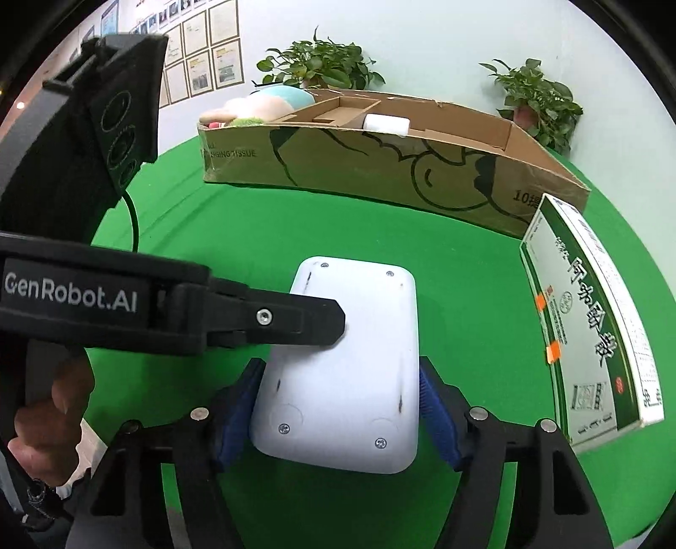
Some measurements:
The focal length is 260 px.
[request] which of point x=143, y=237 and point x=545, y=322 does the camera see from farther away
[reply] That's point x=143, y=237.
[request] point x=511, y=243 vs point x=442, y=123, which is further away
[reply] It's point x=442, y=123.
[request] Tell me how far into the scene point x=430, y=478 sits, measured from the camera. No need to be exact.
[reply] Roughly 9 cm from the viewpoint.
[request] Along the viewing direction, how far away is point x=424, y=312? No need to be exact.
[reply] Close to 14 cm.
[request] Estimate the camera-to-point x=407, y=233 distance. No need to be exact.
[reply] Roughly 18 cm from the viewpoint.
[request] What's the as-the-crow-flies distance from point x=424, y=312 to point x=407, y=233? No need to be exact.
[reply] The distance is about 7 cm.
